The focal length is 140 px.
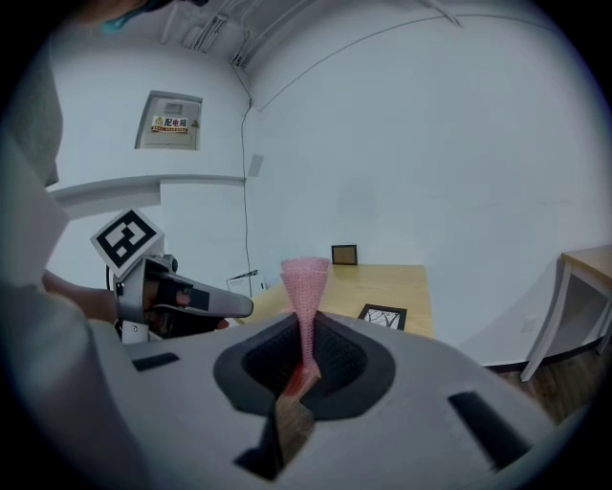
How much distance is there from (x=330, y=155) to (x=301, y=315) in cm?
86.0

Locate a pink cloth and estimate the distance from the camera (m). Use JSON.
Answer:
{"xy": [304, 282], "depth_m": 0.099}

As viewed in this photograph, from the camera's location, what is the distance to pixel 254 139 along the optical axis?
1.072m

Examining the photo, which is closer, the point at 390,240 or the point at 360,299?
the point at 360,299

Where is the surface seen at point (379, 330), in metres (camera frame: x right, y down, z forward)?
(0.041, 0.050, 0.069)

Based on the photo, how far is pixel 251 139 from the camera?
3.548ft

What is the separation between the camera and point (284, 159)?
0.955 meters

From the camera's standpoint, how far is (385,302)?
372 millimetres

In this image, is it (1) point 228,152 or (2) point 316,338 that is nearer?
(2) point 316,338

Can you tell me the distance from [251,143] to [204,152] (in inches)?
16.53

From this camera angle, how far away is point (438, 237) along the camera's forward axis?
495 millimetres

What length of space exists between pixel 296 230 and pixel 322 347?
92.3 centimetres

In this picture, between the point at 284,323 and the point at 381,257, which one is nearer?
the point at 284,323

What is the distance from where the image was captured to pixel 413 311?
301 millimetres

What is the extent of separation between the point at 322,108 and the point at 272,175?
599mm

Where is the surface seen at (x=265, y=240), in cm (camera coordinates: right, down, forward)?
(-36.3, -1.5, 123.0)

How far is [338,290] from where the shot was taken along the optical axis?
51.2 cm

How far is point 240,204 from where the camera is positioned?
3.739 feet
